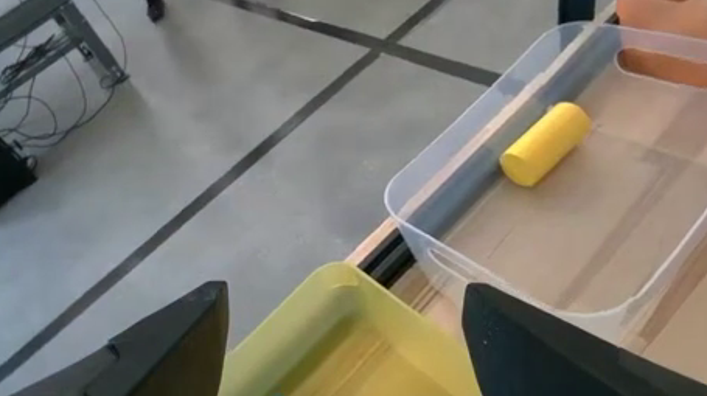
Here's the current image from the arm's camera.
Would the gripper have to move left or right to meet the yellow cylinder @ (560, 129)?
right

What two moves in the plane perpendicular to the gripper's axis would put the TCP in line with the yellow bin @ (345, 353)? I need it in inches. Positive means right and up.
0.5, -5.5

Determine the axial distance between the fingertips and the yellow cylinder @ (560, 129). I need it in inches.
10.0

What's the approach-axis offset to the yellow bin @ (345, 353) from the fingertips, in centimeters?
18.4

